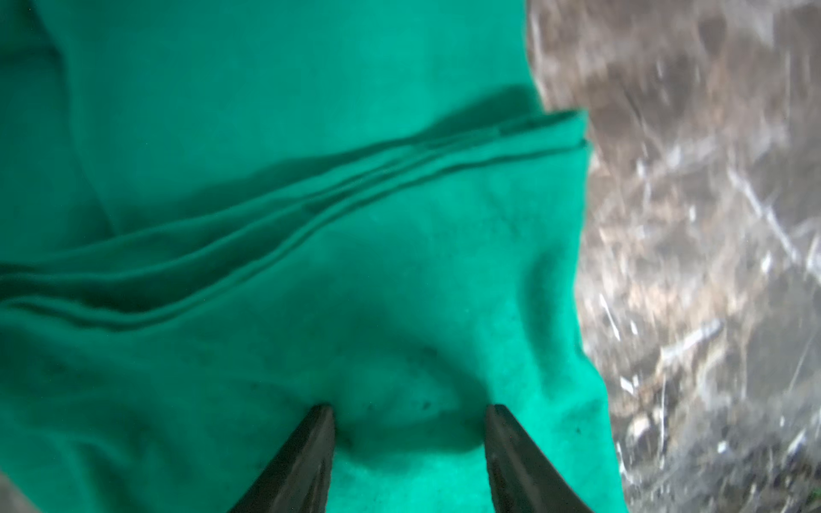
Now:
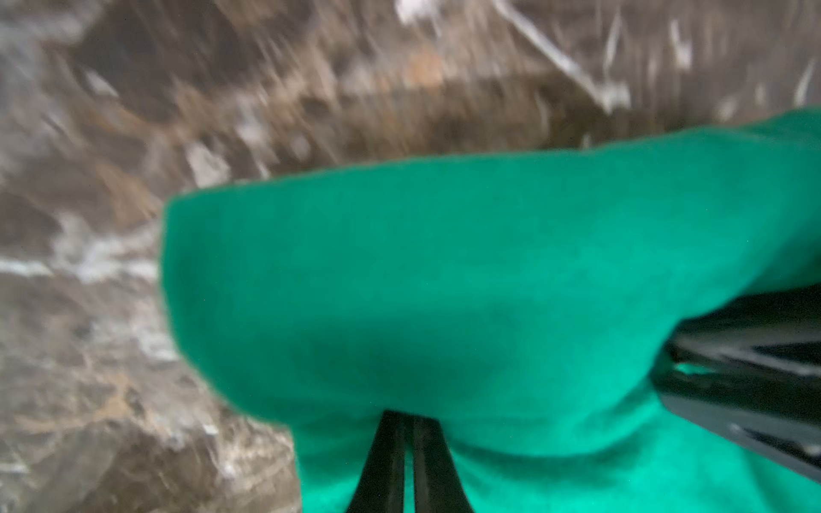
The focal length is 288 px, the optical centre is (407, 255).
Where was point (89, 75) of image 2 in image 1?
out of view
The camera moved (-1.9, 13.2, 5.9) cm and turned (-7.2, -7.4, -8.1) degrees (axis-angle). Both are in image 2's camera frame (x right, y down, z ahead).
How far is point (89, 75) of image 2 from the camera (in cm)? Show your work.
In image 1: out of view, so can't triangulate
Depth: about 6.3 cm
